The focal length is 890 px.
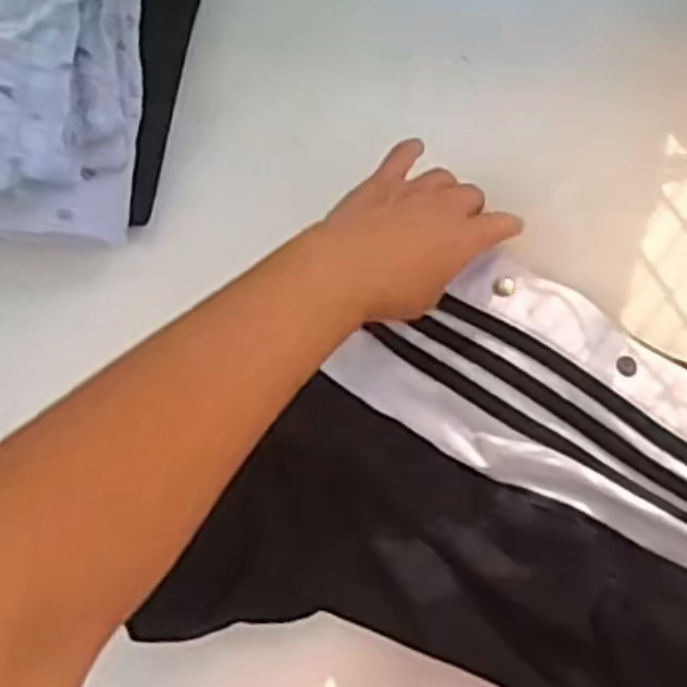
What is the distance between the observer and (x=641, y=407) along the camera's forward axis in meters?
0.473

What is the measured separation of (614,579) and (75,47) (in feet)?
1.331

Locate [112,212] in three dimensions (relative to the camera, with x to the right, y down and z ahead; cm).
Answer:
(-13.3, -7.9, 53.6)

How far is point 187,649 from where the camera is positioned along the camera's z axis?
0.523m

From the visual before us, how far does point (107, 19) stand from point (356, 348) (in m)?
0.237

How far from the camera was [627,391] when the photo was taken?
1.564 ft

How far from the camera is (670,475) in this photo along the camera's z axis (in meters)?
0.475

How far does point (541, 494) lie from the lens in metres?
0.477

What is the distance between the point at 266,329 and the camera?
35.6 cm

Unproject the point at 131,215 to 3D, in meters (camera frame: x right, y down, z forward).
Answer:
(-0.125, -0.079, 0.547)

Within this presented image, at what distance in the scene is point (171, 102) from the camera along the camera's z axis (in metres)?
0.560

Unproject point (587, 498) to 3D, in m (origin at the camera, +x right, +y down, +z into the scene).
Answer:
(0.128, 0.078, 0.471)

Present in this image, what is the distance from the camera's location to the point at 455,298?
49.9 centimetres

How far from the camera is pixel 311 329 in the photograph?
369 mm
